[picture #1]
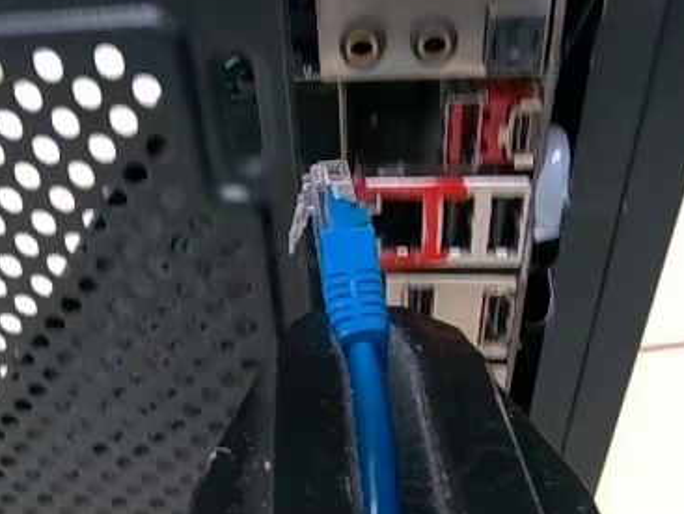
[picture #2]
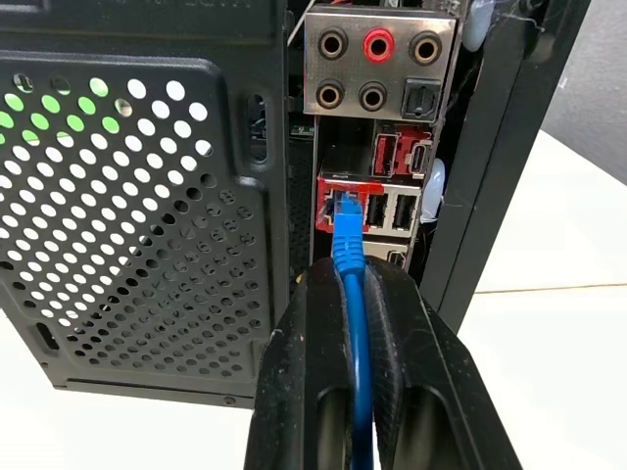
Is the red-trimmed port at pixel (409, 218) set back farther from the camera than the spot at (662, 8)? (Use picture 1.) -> Yep
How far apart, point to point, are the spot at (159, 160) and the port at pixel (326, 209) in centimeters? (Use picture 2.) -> Approx. 5.3 cm
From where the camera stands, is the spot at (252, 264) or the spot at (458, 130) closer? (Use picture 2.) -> The spot at (458, 130)
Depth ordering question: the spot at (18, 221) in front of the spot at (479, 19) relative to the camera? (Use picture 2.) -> Nope
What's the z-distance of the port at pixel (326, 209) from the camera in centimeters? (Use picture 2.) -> Approx. 12.5 cm
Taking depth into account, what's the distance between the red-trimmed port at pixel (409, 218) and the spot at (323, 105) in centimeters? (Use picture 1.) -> Approx. 2.9 cm
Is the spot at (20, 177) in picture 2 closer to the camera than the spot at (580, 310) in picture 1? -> Yep
